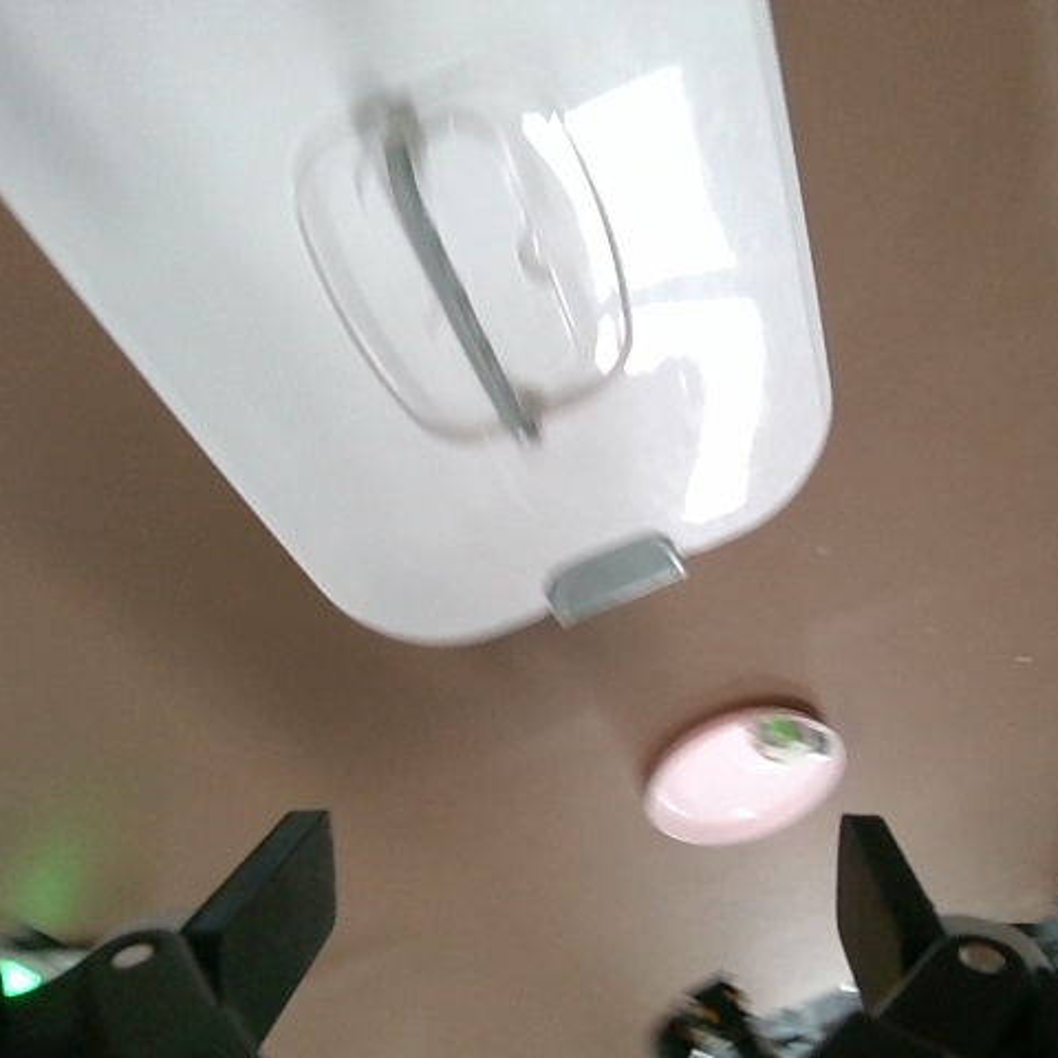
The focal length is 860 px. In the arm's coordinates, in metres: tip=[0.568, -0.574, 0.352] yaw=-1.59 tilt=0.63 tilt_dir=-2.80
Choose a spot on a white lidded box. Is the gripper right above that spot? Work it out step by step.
White lidded box: pixel (481, 289)
Where the gripper would land: (471, 377)
Gap right in the image ≈ 0.007 m
Gap up in the image ≈ 0.033 m
Image right, in the arm's axes = (cos(yaw), sin(yaw)) = (cos(-1.59), sin(-1.59)) = (-0.019, -1.000)
Image up, in the arm's axes = (-sin(yaw), cos(yaw)) = (1.000, -0.019)
Move = gap right × image right + gap up × image up = 0.007 × (-0.019, -1.000) + 0.033 × (1.000, -0.019) = (0.033, -0.008) m
New position = tip + move = (0.568, -0.574) + (0.033, -0.008) = (0.601, -0.582) m
Length of the move = √(0.033² + (-0.008)²) = 0.034 m
Lined up (within 0.02 m)? 0.034 ≥ 0.02, so no
